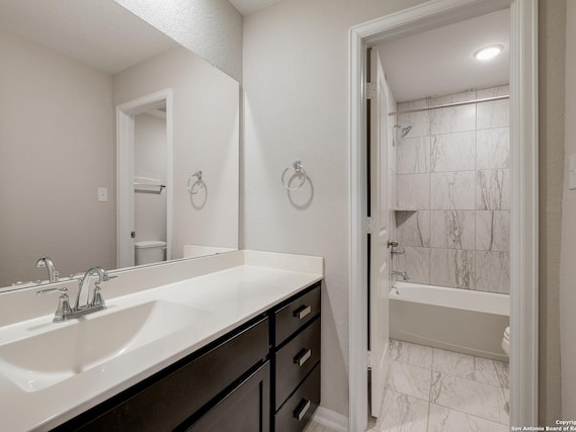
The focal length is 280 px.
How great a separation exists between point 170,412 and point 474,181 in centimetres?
324

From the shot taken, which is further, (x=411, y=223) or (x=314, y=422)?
(x=411, y=223)

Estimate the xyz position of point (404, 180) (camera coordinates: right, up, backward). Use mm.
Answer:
(1317, 403, -3276)

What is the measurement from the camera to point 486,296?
2.80 m

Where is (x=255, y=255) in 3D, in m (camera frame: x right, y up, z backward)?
(-0.21, -0.25, -1.76)

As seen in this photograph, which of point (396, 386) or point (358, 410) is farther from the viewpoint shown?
point (396, 386)

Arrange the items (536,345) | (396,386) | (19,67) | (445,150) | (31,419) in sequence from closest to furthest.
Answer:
(31,419) < (19,67) < (536,345) < (396,386) < (445,150)

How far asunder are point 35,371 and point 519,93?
73.5 inches

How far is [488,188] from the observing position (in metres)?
2.89

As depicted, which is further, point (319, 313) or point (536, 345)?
point (319, 313)

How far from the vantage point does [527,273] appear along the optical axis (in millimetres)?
1155

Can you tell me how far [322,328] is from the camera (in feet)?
5.14

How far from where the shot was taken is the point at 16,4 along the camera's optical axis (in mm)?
822

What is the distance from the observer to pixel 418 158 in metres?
3.18

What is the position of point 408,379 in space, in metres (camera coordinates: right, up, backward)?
(0.83, -1.14, -2.00)

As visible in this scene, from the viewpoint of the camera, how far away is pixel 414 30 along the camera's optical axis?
1383 millimetres

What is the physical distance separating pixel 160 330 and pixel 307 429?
40.6 inches

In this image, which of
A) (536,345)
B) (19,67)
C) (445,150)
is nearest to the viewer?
(19,67)

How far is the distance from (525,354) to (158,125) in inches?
72.1

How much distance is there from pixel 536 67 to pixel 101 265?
1.85m

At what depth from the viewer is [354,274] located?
1.44 metres

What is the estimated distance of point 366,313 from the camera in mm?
1523

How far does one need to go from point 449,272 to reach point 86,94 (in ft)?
11.0
